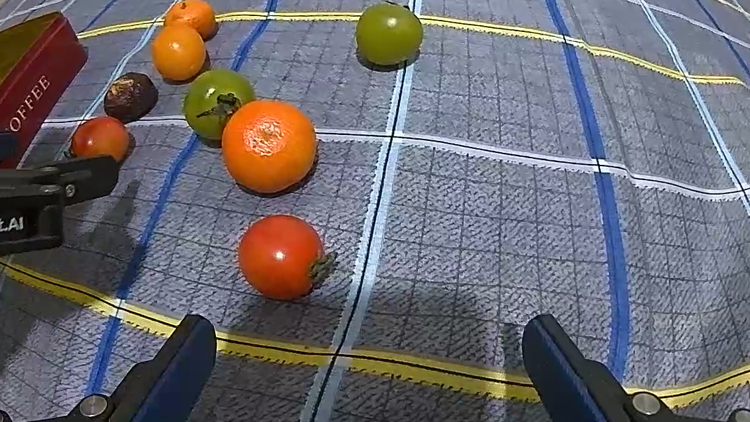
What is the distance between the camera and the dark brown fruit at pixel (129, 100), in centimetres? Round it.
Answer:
21 centimetres
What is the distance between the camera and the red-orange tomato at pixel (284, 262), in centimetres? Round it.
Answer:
14 centimetres
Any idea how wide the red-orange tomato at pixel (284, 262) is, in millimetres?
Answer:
30 millimetres
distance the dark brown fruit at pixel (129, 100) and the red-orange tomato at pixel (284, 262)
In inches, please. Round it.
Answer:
6 inches
